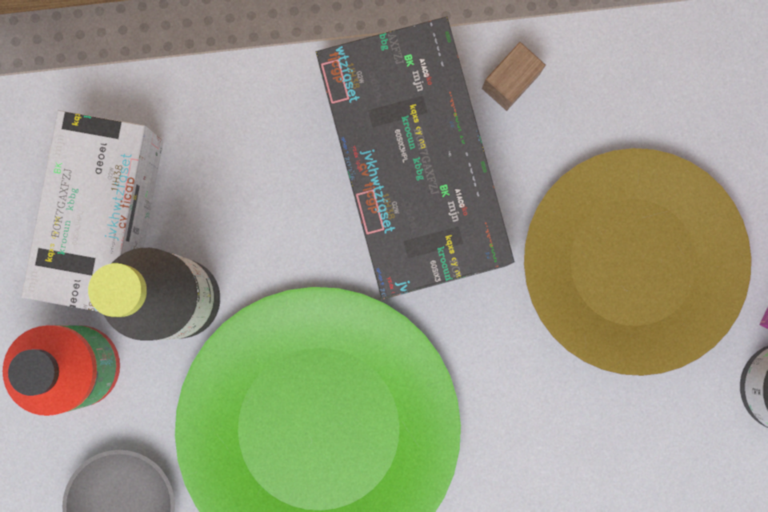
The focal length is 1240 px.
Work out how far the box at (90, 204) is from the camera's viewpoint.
862mm.
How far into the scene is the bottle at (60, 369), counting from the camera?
819mm.
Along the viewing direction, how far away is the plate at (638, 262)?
931mm.
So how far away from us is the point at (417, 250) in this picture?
868mm.
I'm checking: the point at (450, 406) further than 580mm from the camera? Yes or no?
Yes.
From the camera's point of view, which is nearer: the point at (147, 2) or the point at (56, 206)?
The point at (56, 206).
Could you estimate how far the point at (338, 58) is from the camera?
875mm.
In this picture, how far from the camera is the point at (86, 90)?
942mm.
